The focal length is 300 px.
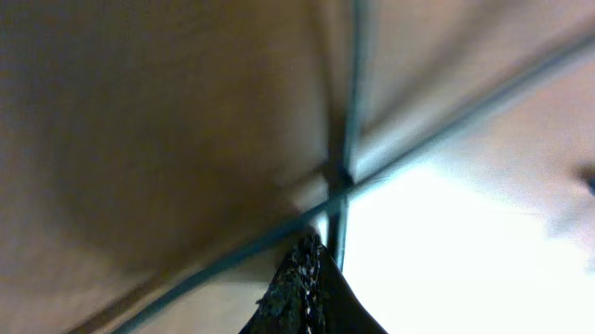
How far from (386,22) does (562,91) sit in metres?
0.060

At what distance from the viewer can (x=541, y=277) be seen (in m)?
0.114

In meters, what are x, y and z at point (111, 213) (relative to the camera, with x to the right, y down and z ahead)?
(-0.053, 0.014, 0.086)

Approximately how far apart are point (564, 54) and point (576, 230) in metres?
0.064

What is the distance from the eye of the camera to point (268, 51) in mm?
77

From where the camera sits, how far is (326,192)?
3.56 inches

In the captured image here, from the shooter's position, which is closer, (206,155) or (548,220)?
(206,155)

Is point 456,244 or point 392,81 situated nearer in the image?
point 392,81

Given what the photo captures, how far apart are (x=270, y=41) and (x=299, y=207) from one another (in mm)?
47

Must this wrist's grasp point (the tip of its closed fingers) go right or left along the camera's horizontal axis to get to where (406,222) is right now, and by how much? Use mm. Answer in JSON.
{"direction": "right", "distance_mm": 37}

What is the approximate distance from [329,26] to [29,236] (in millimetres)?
103

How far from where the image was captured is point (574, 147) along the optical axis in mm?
97

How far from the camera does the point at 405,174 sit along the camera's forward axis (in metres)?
0.093

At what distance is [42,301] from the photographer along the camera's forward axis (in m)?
0.094

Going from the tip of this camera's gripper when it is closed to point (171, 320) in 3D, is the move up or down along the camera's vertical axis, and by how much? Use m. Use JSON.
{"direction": "down", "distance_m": 0.018}

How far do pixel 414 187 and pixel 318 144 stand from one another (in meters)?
0.035

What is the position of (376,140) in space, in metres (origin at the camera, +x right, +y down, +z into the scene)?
(0.024, -0.007, 0.087)

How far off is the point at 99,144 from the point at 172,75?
27mm

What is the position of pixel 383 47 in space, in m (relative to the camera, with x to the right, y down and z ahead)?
(0.023, -0.031, 0.079)

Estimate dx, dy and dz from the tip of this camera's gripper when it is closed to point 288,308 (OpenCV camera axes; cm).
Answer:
(-0.1, -0.5, -3.1)

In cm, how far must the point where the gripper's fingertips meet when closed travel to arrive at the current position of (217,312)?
3.1

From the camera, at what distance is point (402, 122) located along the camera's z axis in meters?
0.087

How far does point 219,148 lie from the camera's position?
0.272ft

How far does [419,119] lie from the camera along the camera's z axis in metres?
0.087
